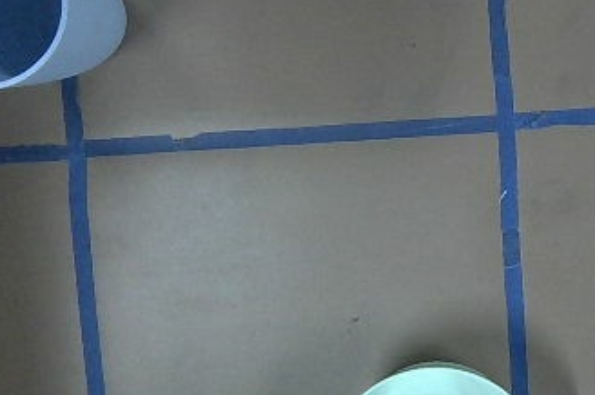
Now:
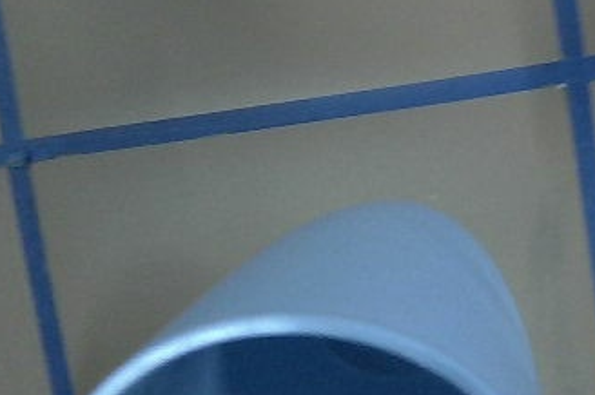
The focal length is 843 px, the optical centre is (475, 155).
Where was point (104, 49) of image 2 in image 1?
out of view
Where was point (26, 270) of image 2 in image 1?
out of view
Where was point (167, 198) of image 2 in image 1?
out of view
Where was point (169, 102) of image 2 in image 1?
out of view
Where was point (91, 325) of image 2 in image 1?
out of view
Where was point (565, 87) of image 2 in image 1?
out of view
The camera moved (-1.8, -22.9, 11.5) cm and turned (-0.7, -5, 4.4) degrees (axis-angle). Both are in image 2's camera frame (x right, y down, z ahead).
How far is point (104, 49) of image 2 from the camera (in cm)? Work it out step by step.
Same point in image 1: out of view, so can't triangulate
Depth by eye ≈ 35.5 cm
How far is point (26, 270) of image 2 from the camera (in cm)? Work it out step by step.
Same point in image 1: out of view, so can't triangulate
Depth by eye ≈ 36.7 cm
